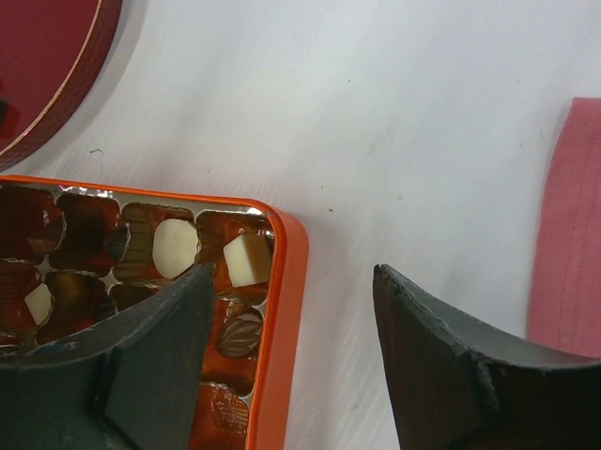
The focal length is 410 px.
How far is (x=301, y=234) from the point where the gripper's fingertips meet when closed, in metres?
0.076

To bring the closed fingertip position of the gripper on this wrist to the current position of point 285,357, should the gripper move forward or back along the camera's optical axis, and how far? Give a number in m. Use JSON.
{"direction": "forward", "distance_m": 0.065}

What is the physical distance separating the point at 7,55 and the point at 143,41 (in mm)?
110

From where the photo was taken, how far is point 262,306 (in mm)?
212

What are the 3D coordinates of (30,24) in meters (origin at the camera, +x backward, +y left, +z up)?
(-0.290, 0.196, 0.146)

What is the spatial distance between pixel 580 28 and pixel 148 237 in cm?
26.0

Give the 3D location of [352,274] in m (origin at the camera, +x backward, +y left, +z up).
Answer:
(-0.230, -0.029, -0.028)

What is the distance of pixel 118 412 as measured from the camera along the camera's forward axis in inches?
2.74

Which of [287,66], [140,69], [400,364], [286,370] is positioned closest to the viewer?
[400,364]

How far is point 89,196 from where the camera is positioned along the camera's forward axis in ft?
0.705

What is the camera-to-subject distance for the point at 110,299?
0.235 m

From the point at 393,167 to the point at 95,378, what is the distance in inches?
7.74

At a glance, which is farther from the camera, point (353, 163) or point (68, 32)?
point (68, 32)

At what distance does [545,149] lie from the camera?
0.702 feet

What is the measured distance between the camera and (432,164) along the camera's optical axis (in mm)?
226

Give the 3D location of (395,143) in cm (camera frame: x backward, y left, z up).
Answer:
(-23.1, -5.4, 4.6)

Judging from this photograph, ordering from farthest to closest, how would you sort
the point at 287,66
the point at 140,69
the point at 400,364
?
the point at 140,69
the point at 287,66
the point at 400,364

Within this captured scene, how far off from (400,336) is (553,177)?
15.3 centimetres

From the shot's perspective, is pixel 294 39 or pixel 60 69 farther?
pixel 60 69

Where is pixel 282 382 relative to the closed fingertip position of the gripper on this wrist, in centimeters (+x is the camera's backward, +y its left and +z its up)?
(-6.2, 0.6, -6.5)

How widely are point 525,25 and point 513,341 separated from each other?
209 millimetres

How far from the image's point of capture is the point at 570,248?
20.5cm

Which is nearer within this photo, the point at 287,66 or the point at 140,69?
the point at 287,66

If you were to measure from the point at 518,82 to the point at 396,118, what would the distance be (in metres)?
0.066

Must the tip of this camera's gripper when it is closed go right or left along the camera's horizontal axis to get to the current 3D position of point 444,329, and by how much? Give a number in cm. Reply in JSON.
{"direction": "right", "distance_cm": 3.4}

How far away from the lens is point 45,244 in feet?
0.771

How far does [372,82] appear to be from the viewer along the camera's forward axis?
0.777 ft
